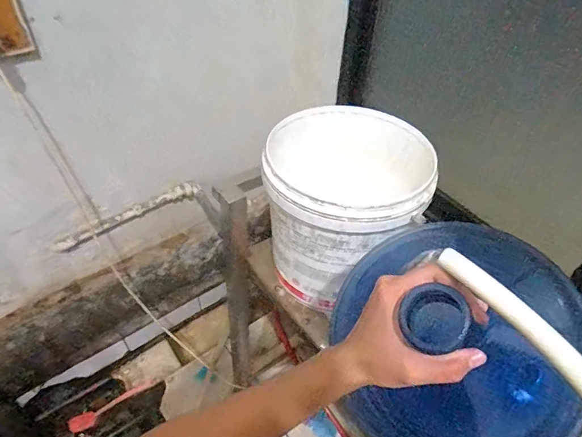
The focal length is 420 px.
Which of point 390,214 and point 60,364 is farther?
point 60,364

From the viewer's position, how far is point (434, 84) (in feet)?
3.236

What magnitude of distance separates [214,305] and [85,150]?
884mm

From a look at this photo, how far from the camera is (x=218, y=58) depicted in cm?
118.5

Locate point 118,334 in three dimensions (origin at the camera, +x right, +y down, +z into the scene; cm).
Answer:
(-58.5, 39.3, 140.7)

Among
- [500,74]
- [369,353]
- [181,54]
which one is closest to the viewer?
[369,353]

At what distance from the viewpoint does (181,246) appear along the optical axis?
1.382 m

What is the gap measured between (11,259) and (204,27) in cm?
81.0

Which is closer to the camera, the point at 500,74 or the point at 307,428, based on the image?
the point at 500,74

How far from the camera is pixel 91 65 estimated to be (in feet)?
3.101

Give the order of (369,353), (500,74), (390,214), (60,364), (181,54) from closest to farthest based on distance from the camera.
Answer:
1. (369,353)
2. (390,214)
3. (500,74)
4. (181,54)
5. (60,364)

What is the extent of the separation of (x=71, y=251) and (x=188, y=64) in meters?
0.606

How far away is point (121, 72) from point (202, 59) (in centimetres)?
23.6

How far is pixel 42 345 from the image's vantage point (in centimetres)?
124.3

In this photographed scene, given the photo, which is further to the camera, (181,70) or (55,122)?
(181,70)

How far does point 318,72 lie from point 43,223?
919mm

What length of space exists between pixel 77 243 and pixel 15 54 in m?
0.526

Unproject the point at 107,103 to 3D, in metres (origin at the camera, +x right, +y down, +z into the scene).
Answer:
(-0.449, -0.281, 1.018)

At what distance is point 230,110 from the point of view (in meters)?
1.290

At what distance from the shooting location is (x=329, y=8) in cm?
123.9

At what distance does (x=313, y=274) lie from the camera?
794mm

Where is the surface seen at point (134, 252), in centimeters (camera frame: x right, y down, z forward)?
(-48.1, 10.4, 127.9)

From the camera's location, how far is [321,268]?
772 mm
